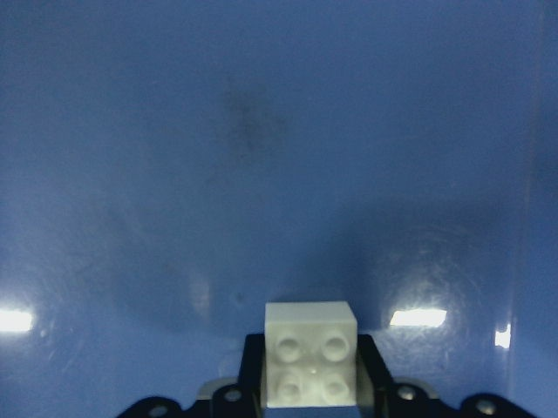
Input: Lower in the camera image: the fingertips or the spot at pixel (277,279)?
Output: The fingertips
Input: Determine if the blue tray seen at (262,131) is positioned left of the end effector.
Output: Yes
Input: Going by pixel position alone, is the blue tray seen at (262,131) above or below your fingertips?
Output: Above
